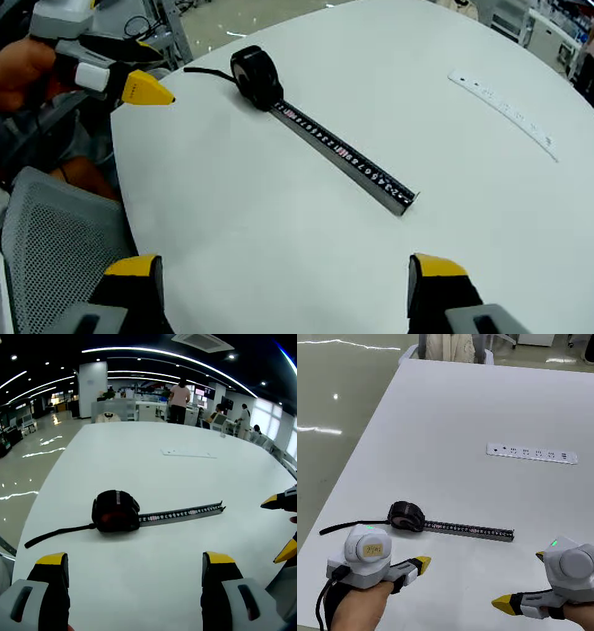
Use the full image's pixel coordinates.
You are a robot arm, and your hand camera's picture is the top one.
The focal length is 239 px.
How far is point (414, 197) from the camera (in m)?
0.224
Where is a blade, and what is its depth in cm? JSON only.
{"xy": [340, 157], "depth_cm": 27.5}
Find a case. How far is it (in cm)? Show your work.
Location: (256, 74)
Edge pixels: (241, 48), (271, 108)
Size in pixels = √((271 − 241)² + (108 − 48)²) = 67 px
Physical size ≈ 9.8 cm
Distance = focal length × physical size ÷ size in pixels = 239 × 9.8 ÷ 67 = 35.0 cm
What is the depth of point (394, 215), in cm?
23.2
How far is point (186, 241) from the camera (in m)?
0.237
